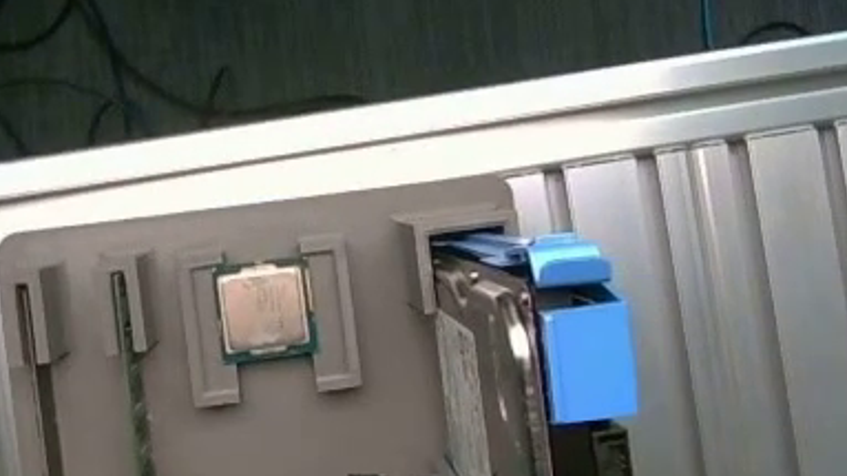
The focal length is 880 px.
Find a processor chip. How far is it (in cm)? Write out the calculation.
Position in the image: (264, 313)
Endpoints: (259, 264), (271, 358)
Apparent size = sqrt((271 - 259)^2 + (358 - 264)^2) = 95 px
True size: about 3.7 cm
Distance = focal length * true size / apparent size = 880 * 3.7 / 95 = 34.3 cm
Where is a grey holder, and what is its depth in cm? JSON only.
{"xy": [96, 253], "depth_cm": 34.4}
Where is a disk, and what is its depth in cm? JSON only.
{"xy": [489, 395], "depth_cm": 24.0}
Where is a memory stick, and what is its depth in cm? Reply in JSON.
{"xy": [142, 417], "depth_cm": 33.2}
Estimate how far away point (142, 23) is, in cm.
114.6
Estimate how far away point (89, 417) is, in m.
0.341
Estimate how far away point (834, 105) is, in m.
0.363
